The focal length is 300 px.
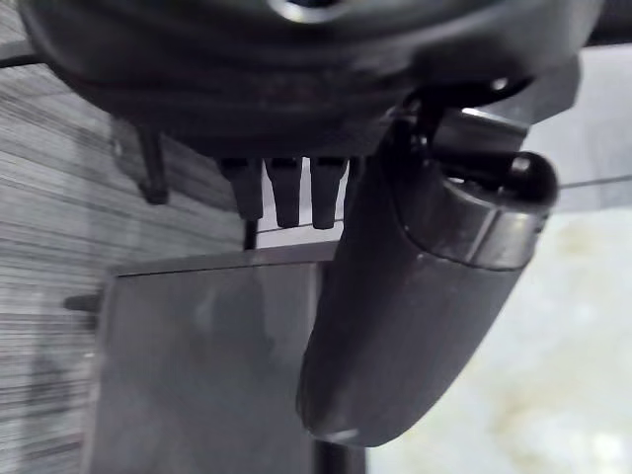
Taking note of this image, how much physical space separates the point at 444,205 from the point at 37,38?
0.062m

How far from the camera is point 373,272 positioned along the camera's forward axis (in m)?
0.051

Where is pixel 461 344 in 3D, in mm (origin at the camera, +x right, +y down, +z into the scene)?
(23, 17, 53)

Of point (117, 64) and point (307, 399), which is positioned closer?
point (117, 64)

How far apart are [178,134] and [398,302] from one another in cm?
5.4

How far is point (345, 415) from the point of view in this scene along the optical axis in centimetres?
6.6

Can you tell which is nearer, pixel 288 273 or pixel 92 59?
pixel 92 59

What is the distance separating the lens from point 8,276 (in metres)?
0.526

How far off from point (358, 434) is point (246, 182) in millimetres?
108

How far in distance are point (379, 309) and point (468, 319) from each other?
0.015m

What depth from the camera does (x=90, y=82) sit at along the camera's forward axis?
4.5 centimetres

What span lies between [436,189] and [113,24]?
49 millimetres

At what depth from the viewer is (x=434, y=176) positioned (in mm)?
42

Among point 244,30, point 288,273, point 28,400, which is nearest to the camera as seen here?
point 244,30

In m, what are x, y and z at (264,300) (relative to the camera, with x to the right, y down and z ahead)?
(-0.051, 0.040, 0.231)

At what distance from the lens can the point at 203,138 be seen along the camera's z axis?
6.5cm

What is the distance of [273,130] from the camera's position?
61 millimetres

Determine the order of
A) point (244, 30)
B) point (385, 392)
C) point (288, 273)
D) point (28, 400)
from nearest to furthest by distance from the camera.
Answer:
point (244, 30)
point (385, 392)
point (288, 273)
point (28, 400)

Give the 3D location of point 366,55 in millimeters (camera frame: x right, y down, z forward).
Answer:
(5, -28, 43)

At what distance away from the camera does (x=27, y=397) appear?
1.710 ft

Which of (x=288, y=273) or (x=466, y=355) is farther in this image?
(x=288, y=273)

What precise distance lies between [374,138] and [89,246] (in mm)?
780

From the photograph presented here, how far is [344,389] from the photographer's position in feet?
0.205
